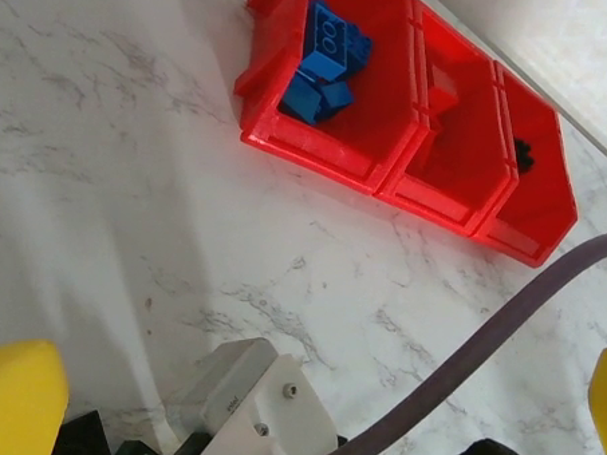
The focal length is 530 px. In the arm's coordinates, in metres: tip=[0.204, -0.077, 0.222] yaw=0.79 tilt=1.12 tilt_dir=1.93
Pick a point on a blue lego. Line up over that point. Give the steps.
Blue lego: pixel (326, 39)
Where the gripper would land: (28, 416)
Error right in the image ~ 0.129 m
Error up in the image ~ 0.270 m
Image right, in the arm's axes = (cos(yaw), sin(yaw)) = (cos(0.79), sin(0.79)) = (0.704, 0.710)
Image up, in the arm's axes = (-sin(yaw), cos(yaw)) = (-0.710, 0.704)
Move = error right * image right + error up * image up = 0.129 * (0.704, 0.710) + 0.270 * (-0.710, 0.704) = (-0.101, 0.282) m
Goal = tip + move = (0.204, -0.077) + (-0.101, 0.282) = (0.103, 0.205) m
Distance to move = sqrt((-0.101)**2 + 0.282**2) = 0.300 m
Lined up to begin with (within 0.02 m)? 0.300 >= 0.02, so no
